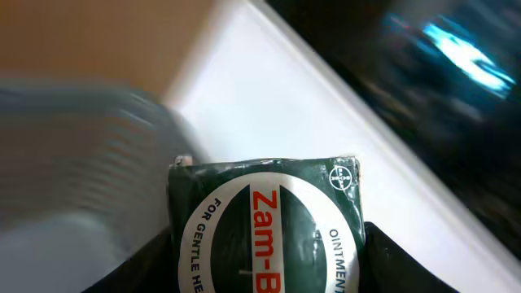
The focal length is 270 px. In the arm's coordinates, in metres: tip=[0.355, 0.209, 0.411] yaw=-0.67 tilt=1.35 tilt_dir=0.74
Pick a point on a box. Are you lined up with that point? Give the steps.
Box: at (264, 216)
Spot straight below the gripper: (260, 240)
Gap right in the picture ~ -0.014 m
Gap up in the picture ~ -0.008 m (as if seen from straight overhead; perspective puts the point's pixel above the landing spot)
Picture right, in the arm's axes = (cos(yaw), sin(yaw)) = (cos(-0.67), sin(-0.67)) = (0.784, -0.621)
Picture up, in the arm's axes = (-sin(yaw), cos(yaw)) = (0.621, 0.784)
Move = gap right * picture right + gap up * picture up = -0.014 * (0.784, -0.621) + (-0.008) * (0.621, 0.784) = (-0.016, 0.002) m
Target = tip + move = (0.355, 0.209) + (-0.016, 0.002) = (0.339, 0.211) m
Length of the move = sqrt((-0.016)**2 + 0.002**2) = 0.016 m
Lined up (within 0.02 m)? 0.016 < 0.02, so yes
